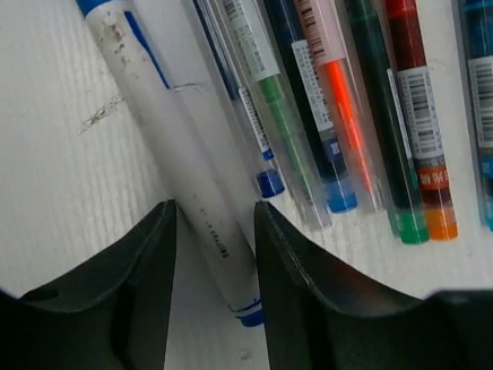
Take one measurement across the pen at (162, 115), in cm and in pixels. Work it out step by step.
Physical span ≈ 1.5 cm
Endpoints: (139, 127), (182, 105)
Span in pixels = √((182 − 139)² + (127 − 105)²) = 48 px
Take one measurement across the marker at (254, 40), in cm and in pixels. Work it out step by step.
Physical span ≈ 1.4 cm
Endpoints: (229, 50), (268, 36)
Span in pixels = √((268 − 229)² + (50 − 36)²) = 41 px
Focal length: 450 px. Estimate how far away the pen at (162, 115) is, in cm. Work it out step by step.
Distance = focal length × physical span ÷ span in pixels = 450 × 1.5 ÷ 48 = 14.1 cm
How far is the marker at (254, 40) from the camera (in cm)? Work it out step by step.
Distance = focal length × physical span ÷ span in pixels = 450 × 1.4 ÷ 41 = 15.4 cm
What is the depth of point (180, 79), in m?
0.150
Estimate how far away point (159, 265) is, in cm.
10.4
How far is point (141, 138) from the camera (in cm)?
15.0
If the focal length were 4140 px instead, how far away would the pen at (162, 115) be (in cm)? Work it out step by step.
Distance = focal length × physical span ÷ span in pixels = 4140 × 1.5 ÷ 48 = 129.4 cm
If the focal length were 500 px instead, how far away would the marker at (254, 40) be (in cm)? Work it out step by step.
Distance = focal length × physical span ÷ span in pixels = 500 × 1.4 ÷ 41 = 17.1 cm
